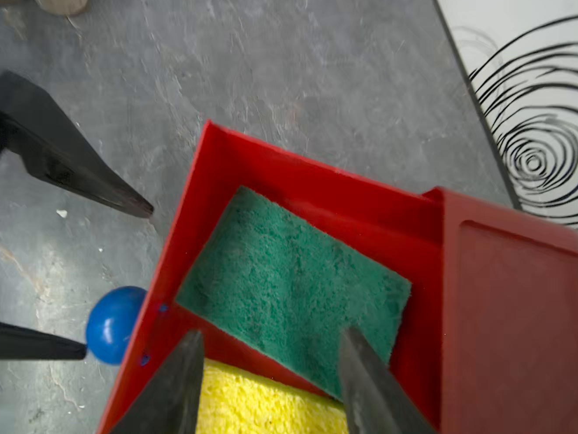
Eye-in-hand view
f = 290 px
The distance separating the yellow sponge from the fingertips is 74 mm.
